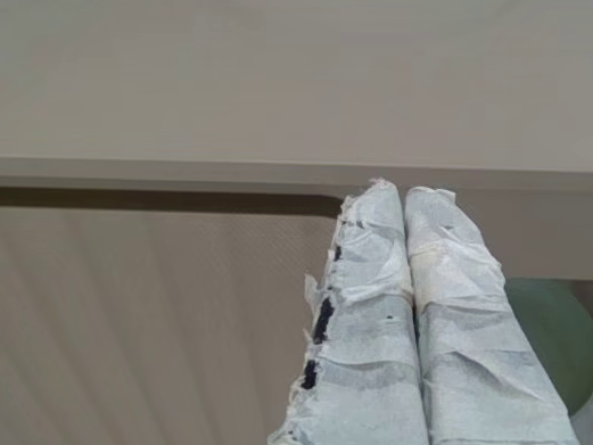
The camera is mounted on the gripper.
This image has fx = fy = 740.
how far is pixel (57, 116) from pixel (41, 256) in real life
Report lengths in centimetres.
About 8.3 cm.

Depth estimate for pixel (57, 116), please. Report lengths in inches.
About 16.2 in.

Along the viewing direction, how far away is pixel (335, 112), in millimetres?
About 402 mm.

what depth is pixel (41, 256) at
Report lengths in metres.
About 0.438 m.

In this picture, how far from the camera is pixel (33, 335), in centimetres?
About 50.3 cm.

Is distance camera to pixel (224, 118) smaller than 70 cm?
Yes.

